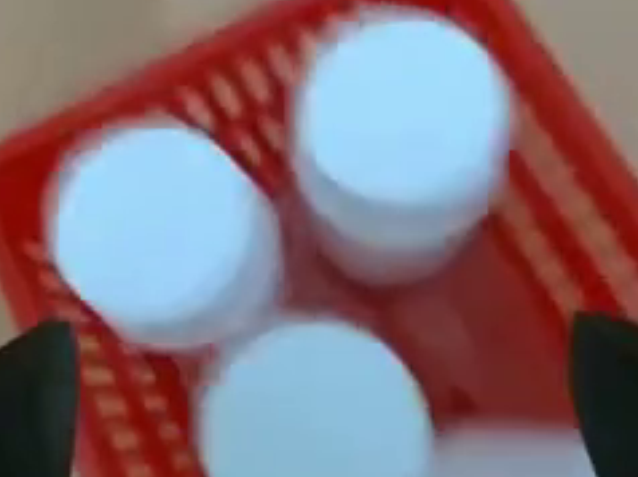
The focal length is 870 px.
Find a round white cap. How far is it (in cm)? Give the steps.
Pixel: (317, 427)
Opposite edges: (199, 436), (430, 436)
Size in pixels = 430 − 199 = 231 px
Physical size ≈ 3.5 cm
Distance from the camera = focal length × physical size ÷ size in pixels = 870 × 3.5 ÷ 231 = 13.2 cm
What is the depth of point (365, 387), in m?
0.134
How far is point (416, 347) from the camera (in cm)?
19.9
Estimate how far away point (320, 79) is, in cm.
14.5
